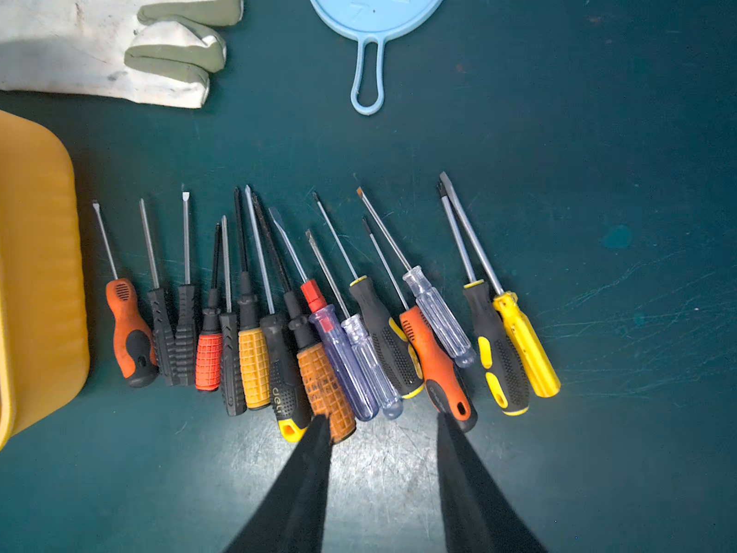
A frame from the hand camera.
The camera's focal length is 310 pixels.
[request] What's the distance to the point at (453,441) from the camera position?
[reply] ~8.2 centimeters
[request] how far away is the screwdrivers located at (254,359) from the point at (732,395)
[reply] ~33.0 centimeters
[request] Find the distance between the screwdrivers located at (254,359) and the camera.
[reply] ~23.4 centimeters
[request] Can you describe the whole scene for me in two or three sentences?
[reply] A row of screwdrivers with black, orange, red, yellow and clear handles is laid out on a worn dark green surface. A yellow container sits at the left edge, with a white and green glove above it and a light blue object with a looped handle at the top. Two dark gripper fingers reach in from the bottom.
[request] Looking at this photo, what's the depth of the point at (392,491)?
[reply] ~23.8 centimeters
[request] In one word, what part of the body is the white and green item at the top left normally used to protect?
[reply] Hand
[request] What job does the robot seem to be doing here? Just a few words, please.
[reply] Sorting or picking up hand tools
